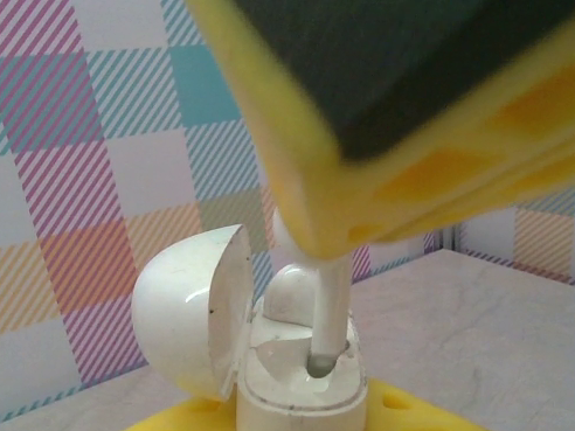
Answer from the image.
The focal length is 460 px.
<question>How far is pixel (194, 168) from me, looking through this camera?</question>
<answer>55.3cm</answer>
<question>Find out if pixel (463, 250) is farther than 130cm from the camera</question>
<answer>no</answer>
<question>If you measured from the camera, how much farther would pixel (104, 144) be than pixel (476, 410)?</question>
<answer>11.0cm</answer>
